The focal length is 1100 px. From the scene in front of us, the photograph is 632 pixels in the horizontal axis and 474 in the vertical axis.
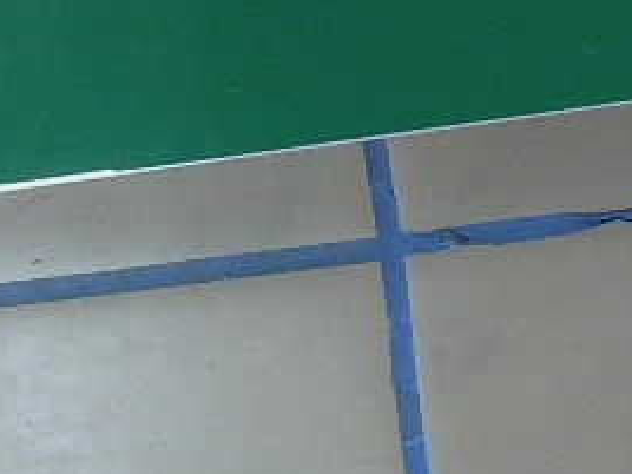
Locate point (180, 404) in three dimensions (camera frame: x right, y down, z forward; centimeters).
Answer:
(-5.7, 7.1, 47.1)

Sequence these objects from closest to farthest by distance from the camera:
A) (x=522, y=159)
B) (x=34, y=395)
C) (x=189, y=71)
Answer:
1. (x=189, y=71)
2. (x=522, y=159)
3. (x=34, y=395)

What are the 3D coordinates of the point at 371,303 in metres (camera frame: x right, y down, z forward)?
(0.023, 0.028, 0.458)

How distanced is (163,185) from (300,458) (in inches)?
5.10

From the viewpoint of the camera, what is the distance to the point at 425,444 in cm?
46.6

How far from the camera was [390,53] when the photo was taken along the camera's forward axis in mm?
370

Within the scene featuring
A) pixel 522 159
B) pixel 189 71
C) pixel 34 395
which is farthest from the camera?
pixel 34 395

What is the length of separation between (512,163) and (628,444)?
0.130 meters

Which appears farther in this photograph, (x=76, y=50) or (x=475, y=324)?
(x=475, y=324)

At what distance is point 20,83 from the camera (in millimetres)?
382

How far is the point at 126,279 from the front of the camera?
0.465 metres

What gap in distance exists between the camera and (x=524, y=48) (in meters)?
0.366

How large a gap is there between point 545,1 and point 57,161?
0.175 metres

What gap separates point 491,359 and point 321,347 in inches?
2.82

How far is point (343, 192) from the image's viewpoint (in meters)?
0.453

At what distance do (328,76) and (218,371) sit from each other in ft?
0.503

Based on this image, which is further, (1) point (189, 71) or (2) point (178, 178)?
(2) point (178, 178)

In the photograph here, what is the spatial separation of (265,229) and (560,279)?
0.124 metres

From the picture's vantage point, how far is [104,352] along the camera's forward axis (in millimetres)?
470

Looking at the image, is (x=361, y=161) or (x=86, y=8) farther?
(x=361, y=161)

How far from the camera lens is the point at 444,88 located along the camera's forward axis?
37.0 cm

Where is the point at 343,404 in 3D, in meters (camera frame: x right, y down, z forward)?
(0.012, 0.071, 0.466)

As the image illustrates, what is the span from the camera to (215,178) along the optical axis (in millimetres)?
455
